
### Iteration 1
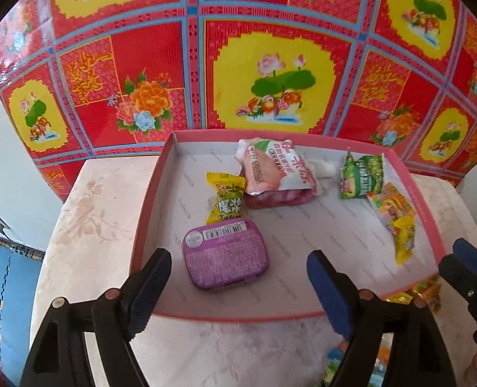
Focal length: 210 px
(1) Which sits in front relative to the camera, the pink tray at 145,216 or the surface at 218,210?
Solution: pink tray at 145,216
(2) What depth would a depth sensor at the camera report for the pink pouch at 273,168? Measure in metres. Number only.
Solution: 0.18

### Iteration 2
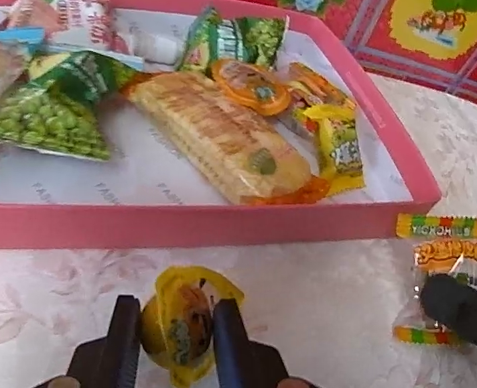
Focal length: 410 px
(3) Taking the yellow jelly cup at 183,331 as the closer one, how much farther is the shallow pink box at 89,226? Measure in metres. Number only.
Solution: 0.02
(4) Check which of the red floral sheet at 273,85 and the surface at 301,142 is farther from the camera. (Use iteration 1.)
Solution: surface at 301,142
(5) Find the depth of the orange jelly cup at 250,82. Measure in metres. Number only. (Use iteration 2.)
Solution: 0.20
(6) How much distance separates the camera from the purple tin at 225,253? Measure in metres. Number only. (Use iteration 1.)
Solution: 0.14
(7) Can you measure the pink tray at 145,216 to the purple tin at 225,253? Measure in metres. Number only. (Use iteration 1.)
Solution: 0.07
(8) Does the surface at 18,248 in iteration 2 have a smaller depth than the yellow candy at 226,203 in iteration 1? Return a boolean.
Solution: True
